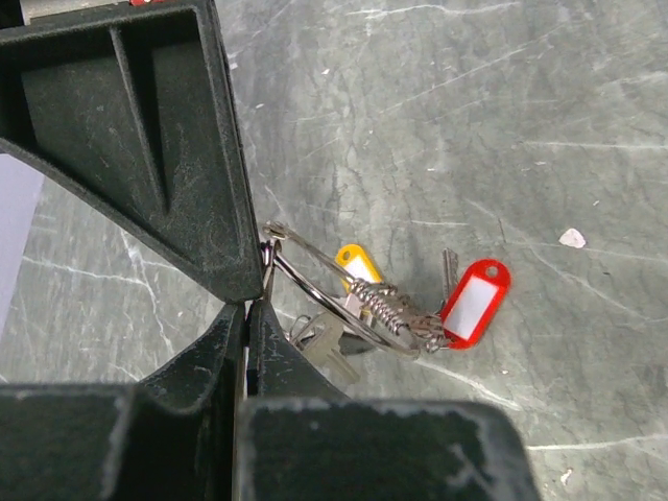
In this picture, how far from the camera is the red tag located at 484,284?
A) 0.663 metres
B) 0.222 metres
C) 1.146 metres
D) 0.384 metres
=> B) 0.222 metres
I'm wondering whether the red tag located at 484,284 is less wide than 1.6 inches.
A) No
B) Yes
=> B) Yes
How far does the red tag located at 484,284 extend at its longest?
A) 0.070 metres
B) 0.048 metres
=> B) 0.048 metres
